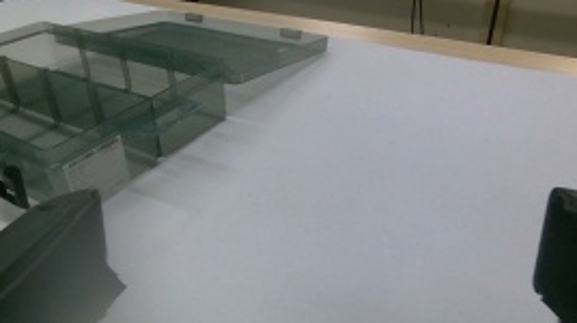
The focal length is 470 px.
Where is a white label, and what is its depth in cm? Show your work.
Pixel: (97, 171)
Edge pixels: (69, 187), (123, 156)
Size in the image = √((123 - 69)² + (187 - 156)²) = 62 px
Actual size ≈ 3.2 cm
Depth = focal length × actual size / size in the image = 470 × 3.2 / 62 = 24.3 cm
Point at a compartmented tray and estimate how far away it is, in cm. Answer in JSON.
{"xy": [59, 106], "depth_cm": 30.7}
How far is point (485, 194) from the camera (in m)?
0.237
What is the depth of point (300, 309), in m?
0.184
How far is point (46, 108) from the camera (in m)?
0.318
